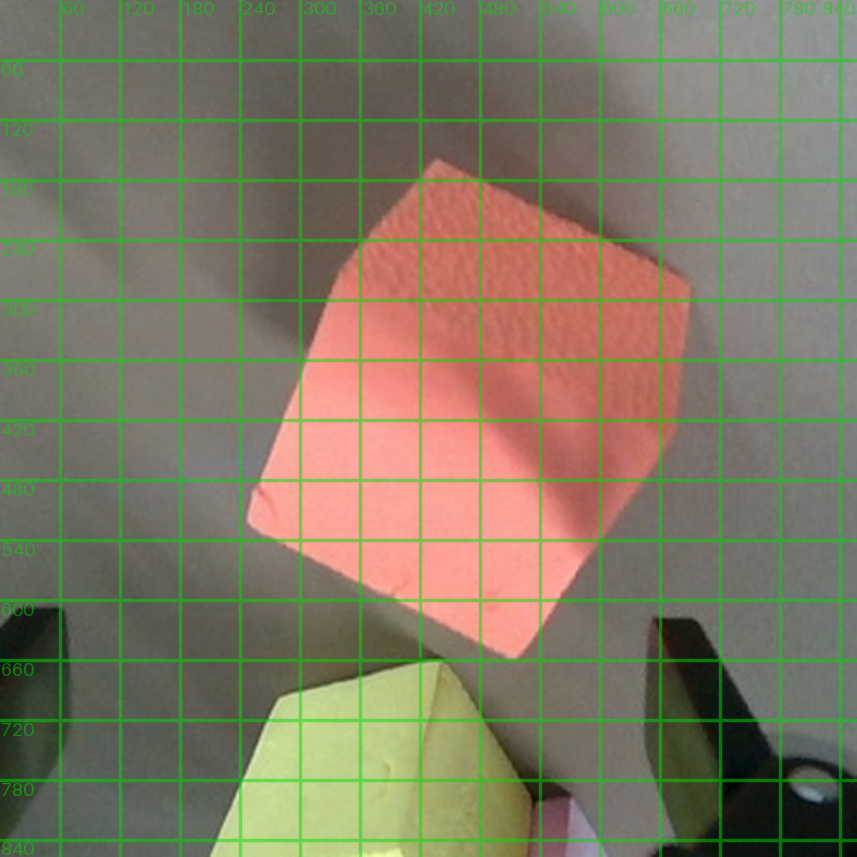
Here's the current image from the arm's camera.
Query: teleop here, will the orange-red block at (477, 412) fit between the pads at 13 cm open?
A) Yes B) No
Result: A
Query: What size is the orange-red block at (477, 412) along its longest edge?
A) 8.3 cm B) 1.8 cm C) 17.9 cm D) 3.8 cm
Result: A
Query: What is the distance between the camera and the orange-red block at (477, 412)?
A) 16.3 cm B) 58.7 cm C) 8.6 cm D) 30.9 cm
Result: A
